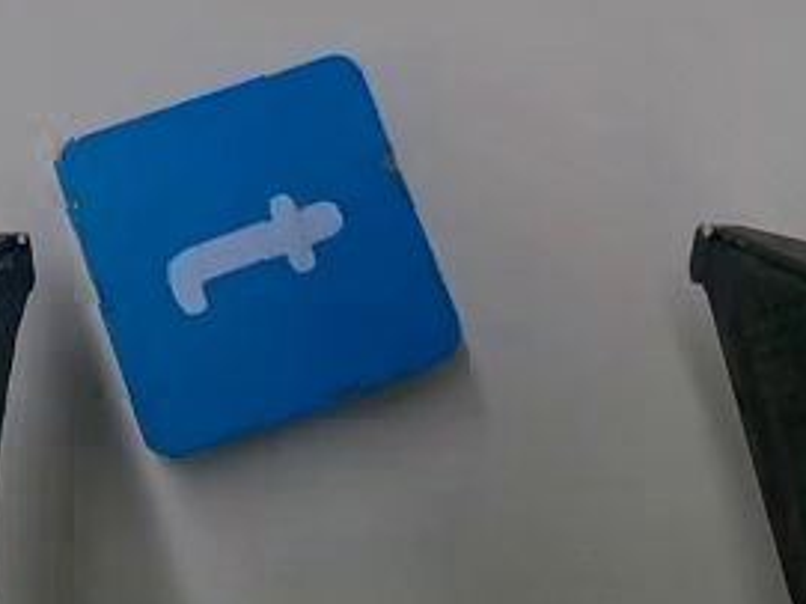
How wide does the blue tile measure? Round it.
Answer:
3 cm
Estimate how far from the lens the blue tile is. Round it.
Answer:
10 cm
